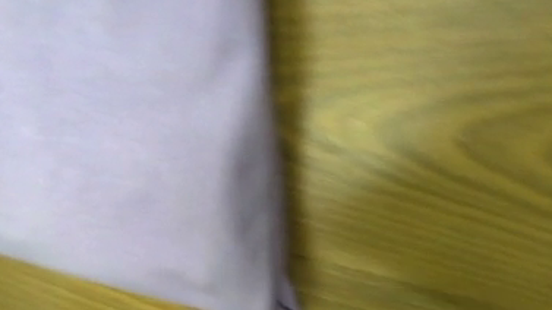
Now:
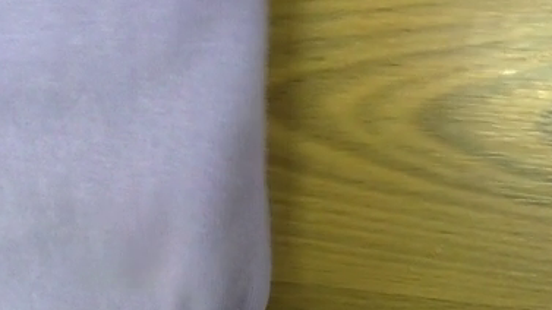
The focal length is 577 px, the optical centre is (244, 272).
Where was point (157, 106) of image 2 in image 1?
[212, 112]
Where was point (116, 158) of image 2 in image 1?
[189, 145]
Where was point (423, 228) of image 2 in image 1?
[387, 218]
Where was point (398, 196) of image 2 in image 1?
[368, 191]
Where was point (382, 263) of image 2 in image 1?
[361, 246]
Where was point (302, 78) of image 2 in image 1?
[302, 100]
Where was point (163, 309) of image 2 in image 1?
[211, 260]
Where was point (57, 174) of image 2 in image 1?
[157, 154]
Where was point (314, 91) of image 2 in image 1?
[309, 109]
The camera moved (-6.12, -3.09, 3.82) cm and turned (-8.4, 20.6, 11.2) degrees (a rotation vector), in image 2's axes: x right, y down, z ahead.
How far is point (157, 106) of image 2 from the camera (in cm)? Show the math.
Match in image 1: (212, 112)
Lens distortion: small
With the camera's turn undone = (212, 112) rotated by (8.4, -20.6, -11.2) degrees = (-64, 27)
Shift in x = -64 - 157 = -221 px
Pixels from centre = -64 - 244 = -308 px
Depth = (focal length · move right - pixels from centre · move ahead) / shift = (577 · (-6.12) - (-308) · 3.82) / (-221) = (-3531.24 - (-1176.56)) / (-221) = -2354.68 / (-221) = 10.7 cm
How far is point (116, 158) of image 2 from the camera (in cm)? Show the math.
Match in image 1: (189, 145)
Lens distortion: small
With the camera's turn undone = (189, 145) rotated by (8.4, -20.6, -11.2) degrees = (-84, 69)
Shift in x = -84 - 116 = -200 px
Pixels from centre = -84 - 244 = -328 px
Depth = (focal length · move right - pixels from centre · move ahead) / shift = (577 · (-6.12) - (-328) · 3.82) / (-200) = (-3531.24 - (-1252.96)) / (-200) = -2278.28 / (-200) = 11.4 cm
